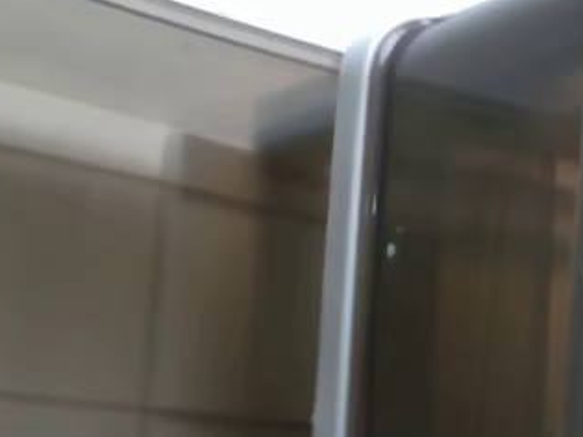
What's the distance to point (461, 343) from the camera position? I'd estimate 23.3 centimetres.
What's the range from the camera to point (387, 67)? About 24.7 centimetres from the camera.
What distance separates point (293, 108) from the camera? It's about 31.9 centimetres away.
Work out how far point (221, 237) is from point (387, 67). It comes to 10.3 centimetres.
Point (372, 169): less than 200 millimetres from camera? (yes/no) no
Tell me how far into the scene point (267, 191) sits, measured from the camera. 34.1 centimetres from the camera.
